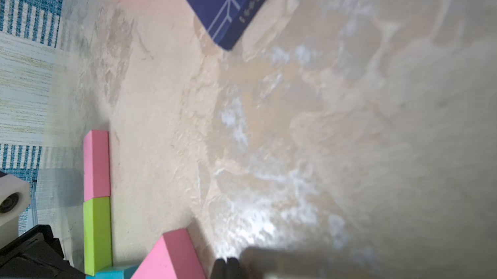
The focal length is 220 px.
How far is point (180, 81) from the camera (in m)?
0.138
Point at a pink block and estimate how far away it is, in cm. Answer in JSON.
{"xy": [96, 139], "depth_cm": 21.2}
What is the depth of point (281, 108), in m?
0.087
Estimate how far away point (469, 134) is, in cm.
5.2
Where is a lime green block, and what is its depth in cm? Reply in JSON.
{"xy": [98, 242], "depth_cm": 19.3}
